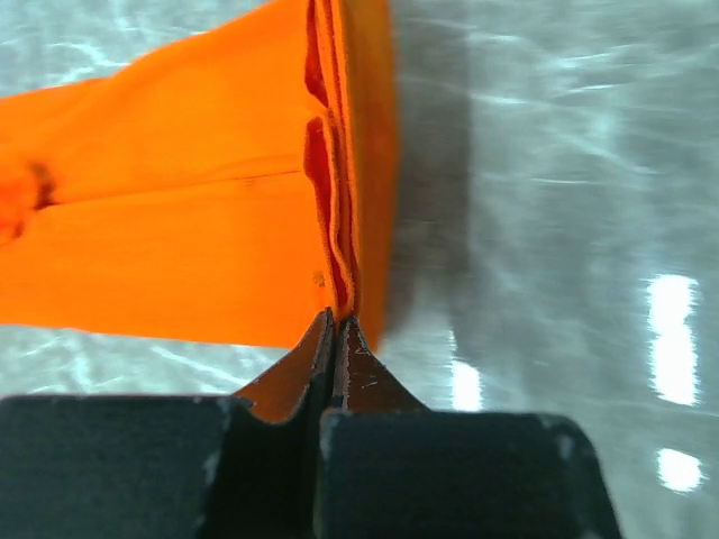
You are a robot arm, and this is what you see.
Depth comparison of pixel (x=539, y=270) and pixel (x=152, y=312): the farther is pixel (x=152, y=312).
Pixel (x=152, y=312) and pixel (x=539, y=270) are 250 mm apart.
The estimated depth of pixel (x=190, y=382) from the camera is 300 mm.
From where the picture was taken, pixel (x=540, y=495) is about 30 mm away.
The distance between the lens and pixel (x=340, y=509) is 30 mm.
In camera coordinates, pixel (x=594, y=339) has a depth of 200 mm.
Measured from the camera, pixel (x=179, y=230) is 287 mm away.
